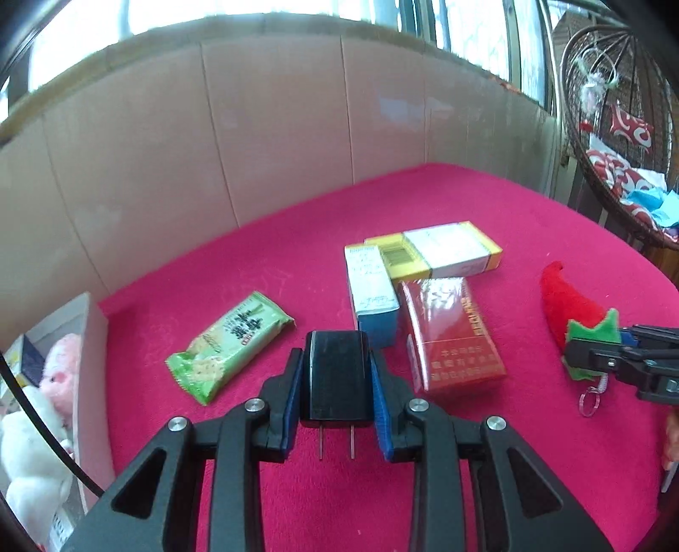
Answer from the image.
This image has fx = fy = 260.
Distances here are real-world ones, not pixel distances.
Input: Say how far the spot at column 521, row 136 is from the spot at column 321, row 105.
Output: It comes to 1.025 m.
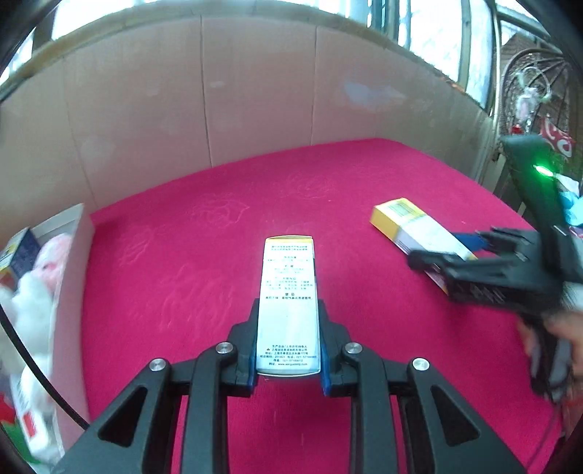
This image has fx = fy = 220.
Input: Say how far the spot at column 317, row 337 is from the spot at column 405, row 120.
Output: It comes to 0.675 m.
